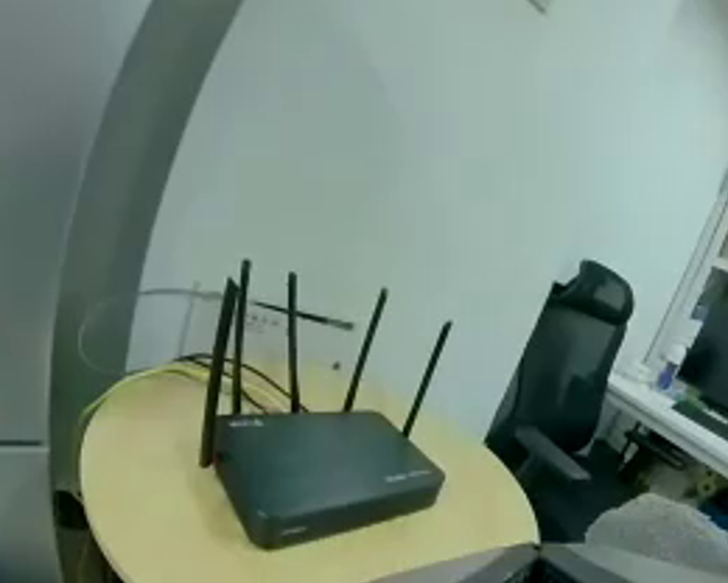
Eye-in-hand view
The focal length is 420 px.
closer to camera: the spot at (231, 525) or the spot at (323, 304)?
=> spot at (231, 525)
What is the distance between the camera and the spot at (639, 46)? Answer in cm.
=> 92.4
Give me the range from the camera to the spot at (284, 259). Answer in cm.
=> 83.8
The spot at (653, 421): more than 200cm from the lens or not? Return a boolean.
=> false
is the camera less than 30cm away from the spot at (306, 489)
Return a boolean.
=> false
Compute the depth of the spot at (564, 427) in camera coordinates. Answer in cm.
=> 126.5
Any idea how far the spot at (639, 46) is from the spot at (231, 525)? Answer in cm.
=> 136.9
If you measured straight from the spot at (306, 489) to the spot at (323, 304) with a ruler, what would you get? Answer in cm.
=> 48.5
